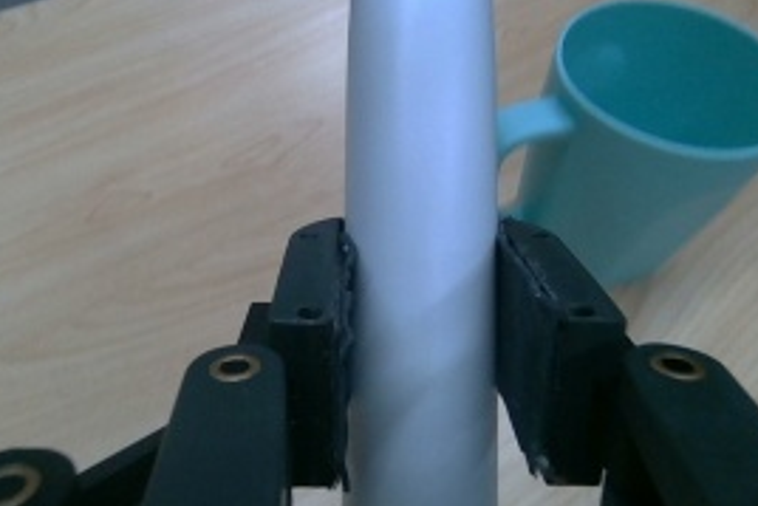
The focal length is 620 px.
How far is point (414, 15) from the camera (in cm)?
9.4
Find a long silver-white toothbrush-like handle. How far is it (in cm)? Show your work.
Position in the image: (420, 151)
Opposite edges: (349, 234), (493, 234)
Span in pixels = 493 − 349 = 144 px
True span ≈ 2.3 cm
Distance from the camera = focal length × true span / span in pixels = 620 × 2.3 / 144 = 9.9 cm
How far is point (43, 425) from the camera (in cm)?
23.4
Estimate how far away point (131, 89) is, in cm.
34.4
